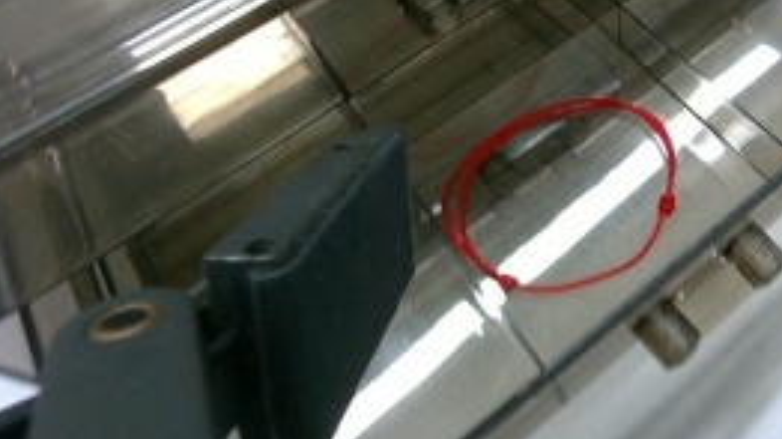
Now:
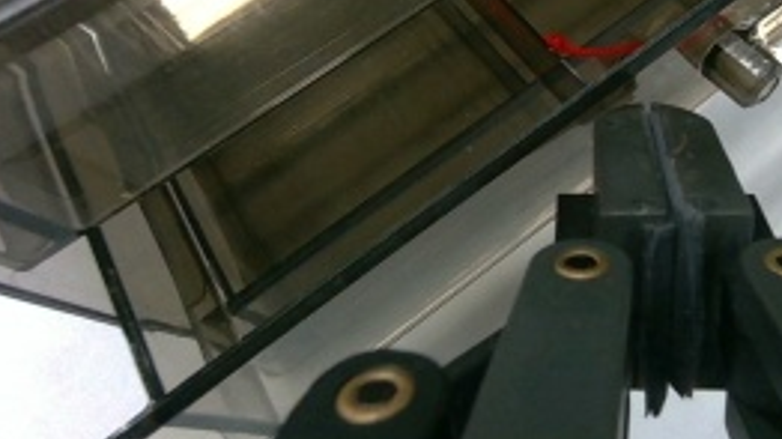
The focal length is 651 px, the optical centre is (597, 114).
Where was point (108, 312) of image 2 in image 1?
[34, 370]
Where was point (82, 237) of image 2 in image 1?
[15, 313]
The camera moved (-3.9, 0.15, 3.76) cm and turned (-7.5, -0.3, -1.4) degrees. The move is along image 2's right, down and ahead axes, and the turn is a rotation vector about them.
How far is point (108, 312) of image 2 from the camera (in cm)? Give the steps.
In image 1: (34, 370)
Lens distortion: small
Corrected for the turn = (34, 370) rotated by (7.5, 0.3, 1.4) degrees = (57, 262)
Disparity in x = 57 - 108 = -51 px
Pixels from centre = 57 - 597 = -540 px
Depth = (focal length · move right - pixels from centre · move ahead) / disparity = (651 · (-3.9) - (-540) · 3.76) / (-51) = (-2538.9 - (-2030.4)) / (-51) = -508.5 / (-51) = 10.0 cm
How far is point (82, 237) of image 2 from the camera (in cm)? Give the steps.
In image 1: (15, 313)
Lens distortion: small
Corrected for the turn = (15, 313) rotated by (7.5, 0.3, 1.4) degrees = (34, 209)
Disparity in x = 34 - 82 = -48 px
Pixels from centre = 34 - 597 = -563 px
Depth = (focal length · move right - pixels from centre · move ahead) / disparity = (651 · (-3.9) - (-563) · 3.76) / (-48) = (-2538.9 - (-2116.88)) / (-48) = -422.02 / (-48) = 8.8 cm
